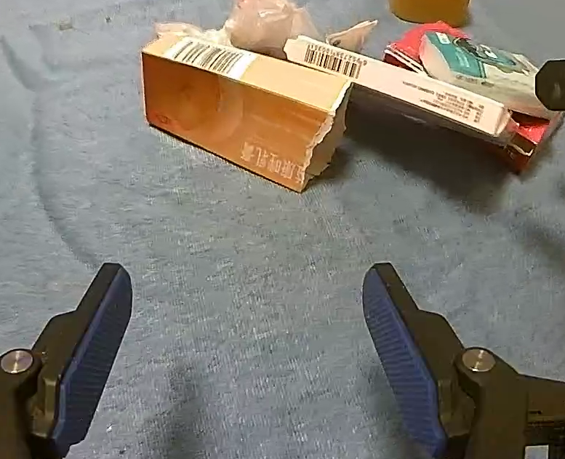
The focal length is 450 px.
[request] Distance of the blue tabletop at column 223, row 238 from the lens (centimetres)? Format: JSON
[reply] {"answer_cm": 20.1}
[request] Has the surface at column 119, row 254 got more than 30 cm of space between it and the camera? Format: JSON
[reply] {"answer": false}
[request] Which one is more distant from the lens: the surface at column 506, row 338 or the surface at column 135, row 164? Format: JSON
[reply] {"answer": "surface at column 135, row 164"}
